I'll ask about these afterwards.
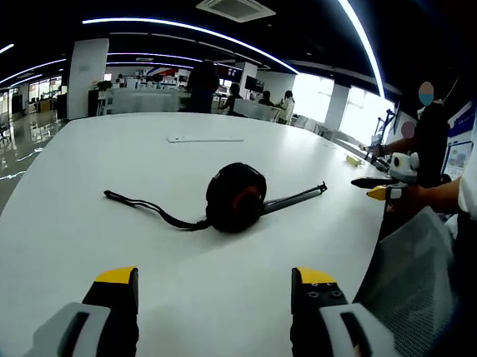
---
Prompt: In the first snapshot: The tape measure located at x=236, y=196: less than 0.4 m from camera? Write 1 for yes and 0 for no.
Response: 1

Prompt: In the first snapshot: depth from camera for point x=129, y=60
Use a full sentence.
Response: The z-distance from the camera to point x=129, y=60 is 4.391 m.

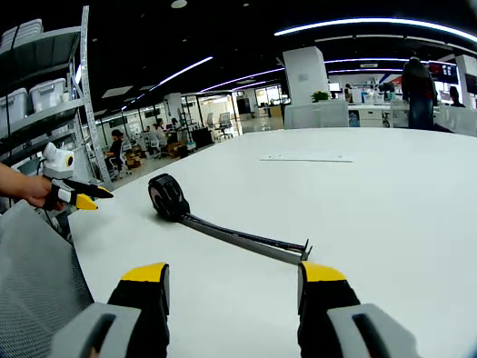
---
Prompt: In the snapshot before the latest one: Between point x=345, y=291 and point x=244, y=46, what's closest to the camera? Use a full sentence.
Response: Comparing point x=345, y=291 and point x=244, y=46, the smaller distance from the camera belongs to point x=345, y=291.

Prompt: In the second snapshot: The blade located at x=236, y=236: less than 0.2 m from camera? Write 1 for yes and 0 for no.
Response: 0

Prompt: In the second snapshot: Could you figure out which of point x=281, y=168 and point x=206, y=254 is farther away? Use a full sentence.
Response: Of point x=281, y=168 and point x=206, y=254, the more remote from the camera is point x=281, y=168.

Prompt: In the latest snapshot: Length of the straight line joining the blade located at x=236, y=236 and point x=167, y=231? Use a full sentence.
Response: Taking depth into account, the blade located at x=236, y=236 and point x=167, y=231 are 0.140 m apart.

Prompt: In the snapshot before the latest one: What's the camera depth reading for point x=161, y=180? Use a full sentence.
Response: The camera sees point x=161, y=180 at a depth of 0.308 m.

